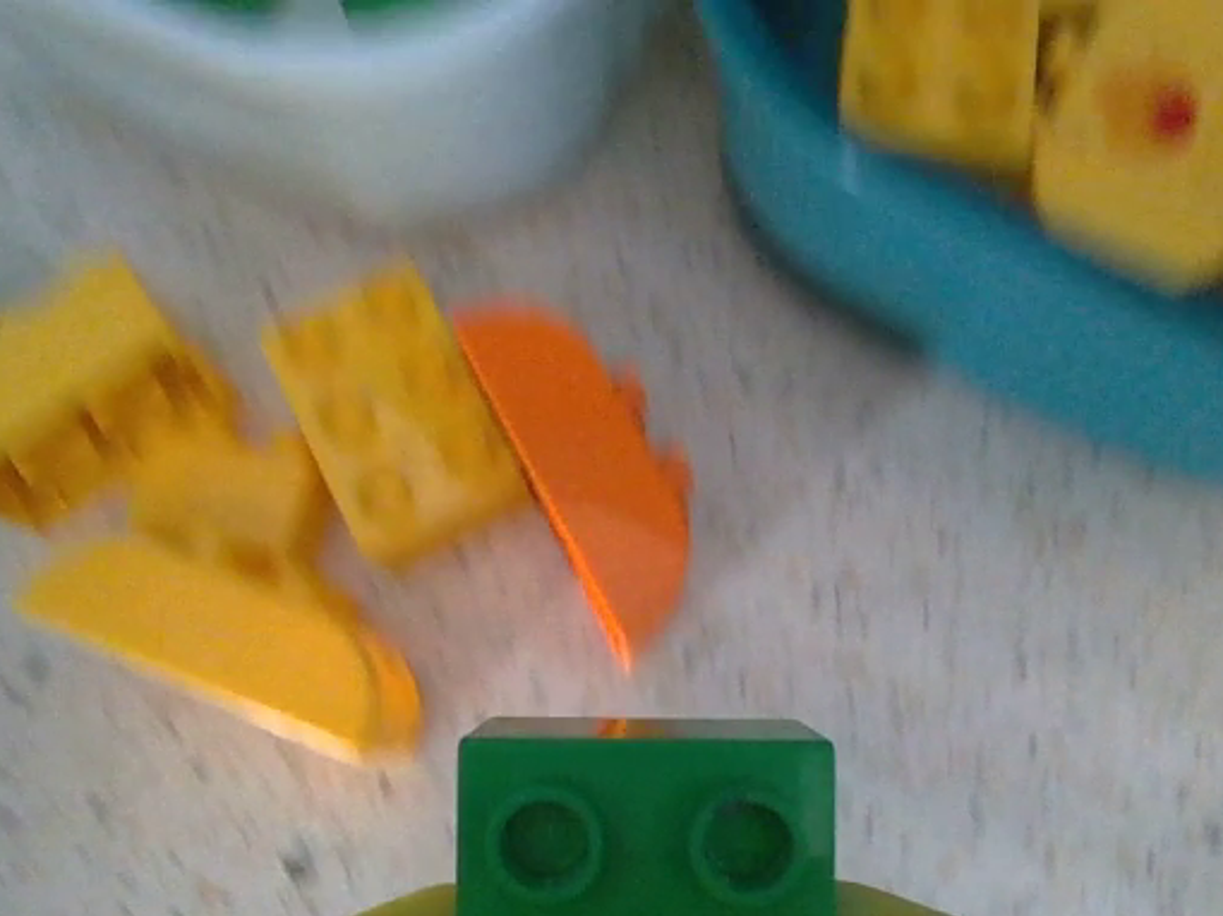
**If arms enter from the left and right edges of the photo and the nearer arm always does the grasp, should the right arm take the yellow brick at x=938, y=73?**
yes

**After exchanging the two side halves of this picture, would the left half contain the small yellow block at x=281, y=658?**
no

**After rotating the image 180 degrees, does the small yellow block at x=281, y=658 appear to the left of the yellow brick at x=938, y=73?**
no

**Which of the small yellow block at x=281, y=658 or the yellow brick at x=938, y=73 leaves more empty space between itself and the top of the image?**
the small yellow block

